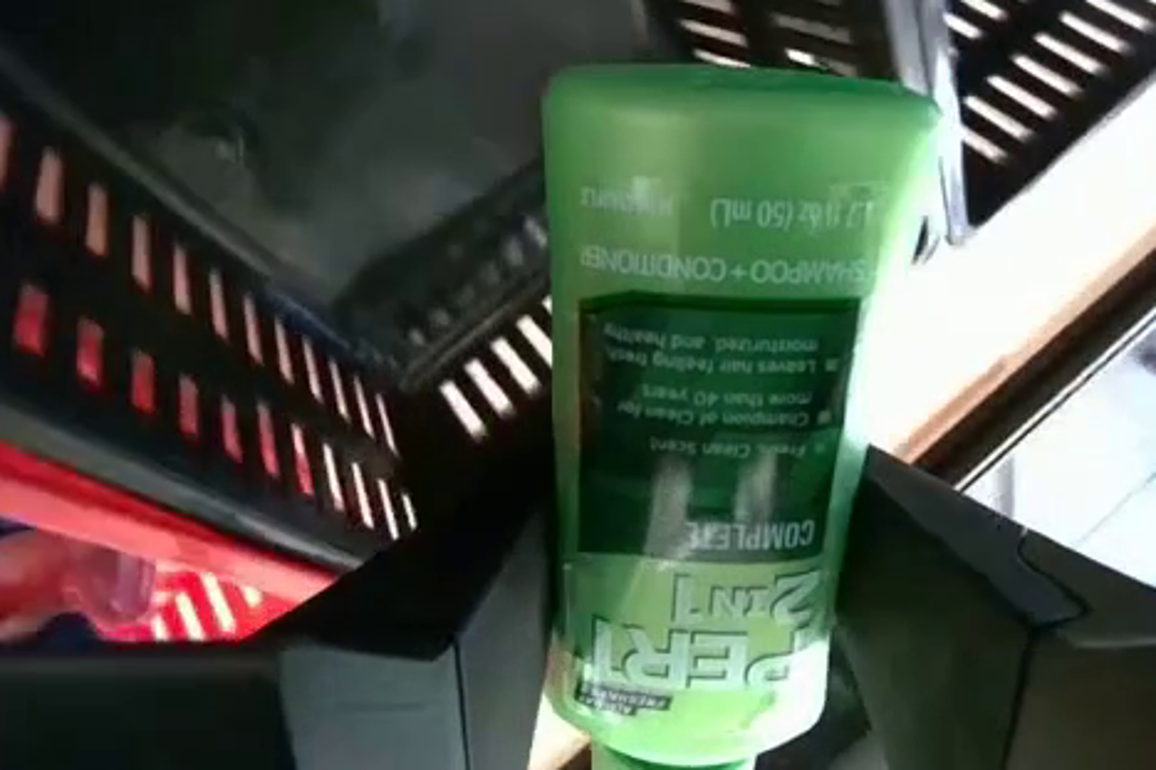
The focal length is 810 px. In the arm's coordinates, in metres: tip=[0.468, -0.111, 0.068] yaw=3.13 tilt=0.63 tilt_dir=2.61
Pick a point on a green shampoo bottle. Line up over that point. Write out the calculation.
Green shampoo bottle: pixel (724, 394)
Where the gripper would land: (473, 234)
Offset right in the picture ≈ -0.010 m (measured in the arm's xy plane; from this camera angle, the point appears right of the landing spot)
Offset up in the picture ≈ 0.031 m (measured in the arm's xy plane; from this camera angle, the point appears below the landing spot)
Picture right, in the arm's axes = (cos(yaw), sin(yaw)) = (cos(3.13), sin(3.13)) = (-1.000, 0.012)
Picture up, in the arm's axes = (-sin(yaw), cos(yaw)) = (-0.012, -1.000)
Move = offset right · picture right + offset up · picture up = -0.010 · (-1.000, 0.012) + 0.031 · (-0.012, -1.000) = (0.010, -0.031) m
New position = tip + move = (0.468, -0.111) + (0.010, -0.031) = (0.478, -0.142) m
Length of the move = √(0.010² + (-0.031)²) = 0.033 m
Lined up before the move (within 0.02 m)? 0.033 ≥ 0.02, so no
